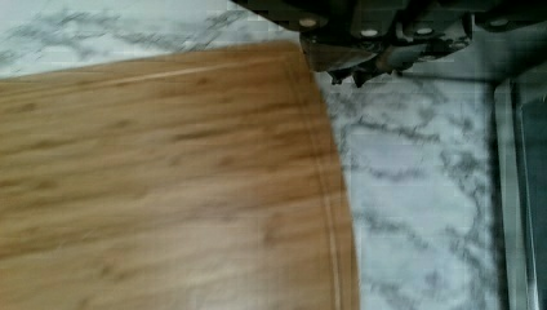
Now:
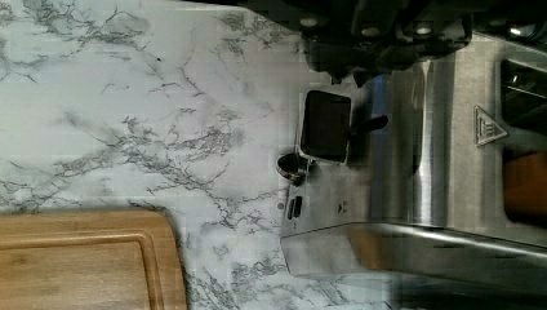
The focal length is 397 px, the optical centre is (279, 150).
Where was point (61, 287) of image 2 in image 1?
[234, 96]
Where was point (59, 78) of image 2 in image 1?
out of view
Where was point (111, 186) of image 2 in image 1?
[249, 31]
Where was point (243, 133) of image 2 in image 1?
out of view
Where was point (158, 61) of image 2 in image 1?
out of view
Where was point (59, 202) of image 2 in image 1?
[217, 45]
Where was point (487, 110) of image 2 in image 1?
out of view
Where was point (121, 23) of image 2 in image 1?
out of view
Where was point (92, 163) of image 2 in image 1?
[232, 16]
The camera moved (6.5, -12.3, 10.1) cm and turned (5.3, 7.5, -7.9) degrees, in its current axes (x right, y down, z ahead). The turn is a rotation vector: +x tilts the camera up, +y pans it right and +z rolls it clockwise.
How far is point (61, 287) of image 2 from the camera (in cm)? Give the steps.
Match in image 1: (234, 96)
Lens distortion: small
Without the rotation = (234, 96) rotated by (-5.3, -7.5, 7.9) degrees = (187, 123)
Shift in y = 123 - 287 = -164 px
Pixels from centre = 123 - 150 = -27 px
Depth = (focal length · move down - pixels from centre · move ahead) / shift = (397 · (-12.3) - (-27) · 10.1) / (-164) = (-4883.1 - (-272.7)) / (-164) = -4610.4 / (-164) = 28.1 cm
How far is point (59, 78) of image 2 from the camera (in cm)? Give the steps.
Match in image 1: out of view, so can't triangulate
Depth ≈ 33.9 cm
